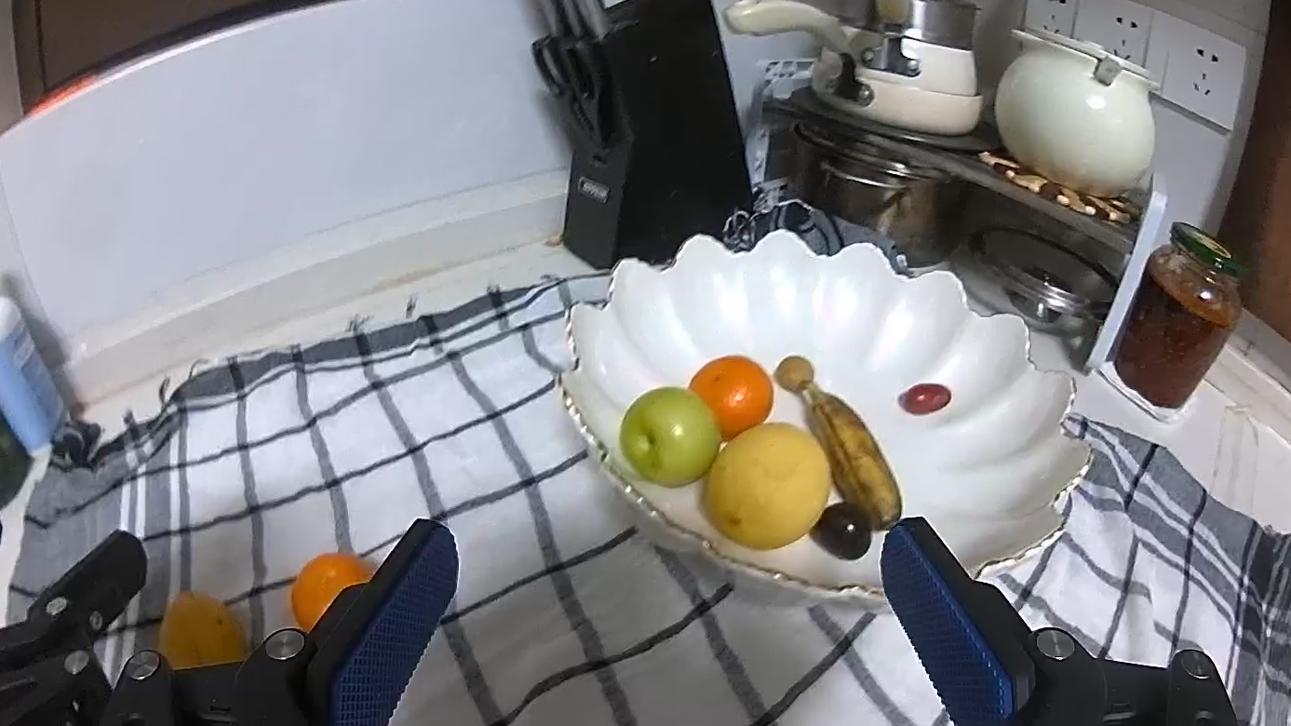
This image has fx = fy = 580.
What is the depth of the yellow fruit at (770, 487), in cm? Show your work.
Physical span ~ 5.3 cm
Edge pixels: (717, 454), (819, 517)
Apparent span = sqrt((819 - 717)**2 + (517 - 454)**2) = 120 px
Depth = focal length * physical span / apparent span = 580 * 5.3 / 120 = 25.6 cm
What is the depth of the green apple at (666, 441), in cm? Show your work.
Physical span ~ 4.7 cm
Edge pixels: (650, 482), (688, 391)
Apparent span = sqrt((688 - 650)**2 + (482 - 391)**2) = 99 px
Depth = focal length * physical span / apparent span = 580 * 4.7 / 99 = 27.5 cm
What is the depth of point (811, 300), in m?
0.391
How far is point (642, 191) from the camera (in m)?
0.441
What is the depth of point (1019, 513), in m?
0.241
